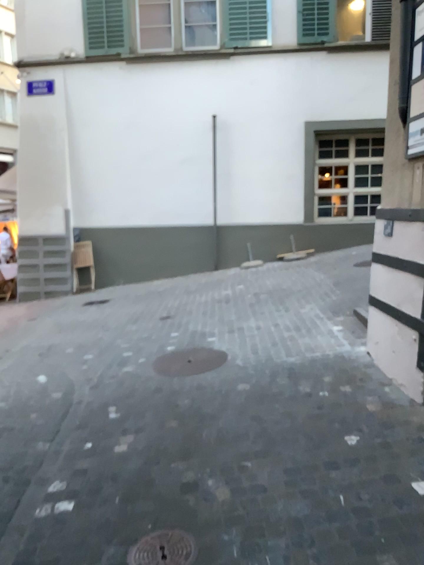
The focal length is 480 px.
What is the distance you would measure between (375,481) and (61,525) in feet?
4.99

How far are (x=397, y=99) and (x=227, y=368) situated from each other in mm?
2446

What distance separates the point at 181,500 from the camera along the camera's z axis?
2.34 meters

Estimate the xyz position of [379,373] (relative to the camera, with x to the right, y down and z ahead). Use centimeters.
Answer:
(126, 72, 356)

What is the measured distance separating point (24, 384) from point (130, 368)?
0.91 m

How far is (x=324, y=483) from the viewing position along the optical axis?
7.73 ft

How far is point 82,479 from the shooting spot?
2.61 metres

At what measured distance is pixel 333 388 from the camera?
3408 millimetres

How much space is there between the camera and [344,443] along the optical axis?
8.82 feet

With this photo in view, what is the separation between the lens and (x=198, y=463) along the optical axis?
8.68 feet

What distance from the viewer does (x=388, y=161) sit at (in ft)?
11.3

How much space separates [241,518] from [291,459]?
0.54 meters

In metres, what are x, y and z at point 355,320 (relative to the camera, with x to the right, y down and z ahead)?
(1.51, 0.46, 4.97)

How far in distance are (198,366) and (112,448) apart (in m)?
1.42

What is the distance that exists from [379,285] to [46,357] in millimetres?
3285

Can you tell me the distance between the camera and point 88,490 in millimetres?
2498

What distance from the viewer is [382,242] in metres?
3.61

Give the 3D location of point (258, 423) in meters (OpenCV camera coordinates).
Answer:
(0.30, 0.94, 3.02)
